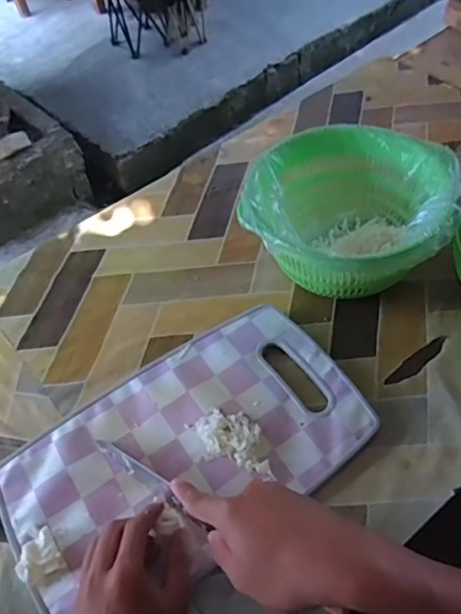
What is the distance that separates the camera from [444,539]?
101.6cm

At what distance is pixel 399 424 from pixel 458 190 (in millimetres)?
252

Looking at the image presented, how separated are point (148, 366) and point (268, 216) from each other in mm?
212

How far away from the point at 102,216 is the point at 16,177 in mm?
1524

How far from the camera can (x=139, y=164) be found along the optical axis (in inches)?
98.40

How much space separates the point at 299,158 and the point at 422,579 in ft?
1.621

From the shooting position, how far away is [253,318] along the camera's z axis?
1.995ft

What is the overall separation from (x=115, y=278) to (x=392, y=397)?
381mm

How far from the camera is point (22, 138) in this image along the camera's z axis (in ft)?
6.882

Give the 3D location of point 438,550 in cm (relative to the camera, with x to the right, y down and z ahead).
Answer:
(41.4, 48.5, 100.7)

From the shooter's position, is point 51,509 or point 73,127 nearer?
point 51,509

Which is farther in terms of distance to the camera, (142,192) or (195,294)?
(142,192)

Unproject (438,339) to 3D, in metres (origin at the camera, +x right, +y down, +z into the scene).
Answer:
(0.236, 0.036, 0.586)

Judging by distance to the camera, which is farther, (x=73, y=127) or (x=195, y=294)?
(x=73, y=127)

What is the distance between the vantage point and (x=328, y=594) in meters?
0.328

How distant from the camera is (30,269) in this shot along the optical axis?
0.730m

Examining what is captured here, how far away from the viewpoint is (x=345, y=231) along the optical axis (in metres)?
0.687

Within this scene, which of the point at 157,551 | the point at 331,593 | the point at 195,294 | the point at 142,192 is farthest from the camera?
the point at 142,192

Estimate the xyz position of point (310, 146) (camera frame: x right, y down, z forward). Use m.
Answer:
(0.099, -0.197, 0.655)

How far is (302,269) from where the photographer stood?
1.884 ft

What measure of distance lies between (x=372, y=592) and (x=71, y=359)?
1.405 ft

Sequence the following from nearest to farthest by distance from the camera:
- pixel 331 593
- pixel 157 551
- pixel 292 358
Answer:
pixel 331 593 < pixel 157 551 < pixel 292 358

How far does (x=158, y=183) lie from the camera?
0.825 meters
